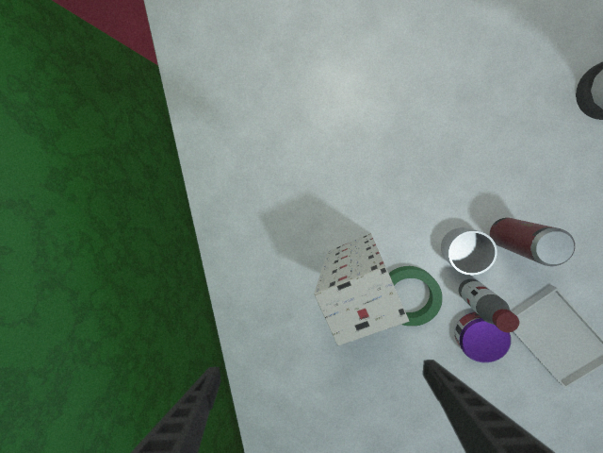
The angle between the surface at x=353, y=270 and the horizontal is 90°.
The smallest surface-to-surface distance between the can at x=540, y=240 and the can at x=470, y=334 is 4.9 in.
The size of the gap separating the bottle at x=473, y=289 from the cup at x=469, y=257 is 1.0 in.
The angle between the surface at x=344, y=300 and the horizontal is 0°.
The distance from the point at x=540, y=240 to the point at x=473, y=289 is 5.6 in.
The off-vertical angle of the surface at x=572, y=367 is 88°.
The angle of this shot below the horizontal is 78°.
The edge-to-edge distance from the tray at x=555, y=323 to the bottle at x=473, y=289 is 2.2 in.
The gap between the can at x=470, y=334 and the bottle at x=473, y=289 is 0.8 in.
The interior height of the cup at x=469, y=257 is 1.8 in.
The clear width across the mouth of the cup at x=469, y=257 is 2.7 in.
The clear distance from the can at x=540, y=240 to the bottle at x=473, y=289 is 2.8 in.
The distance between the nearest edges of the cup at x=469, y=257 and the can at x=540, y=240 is 0.5 in.
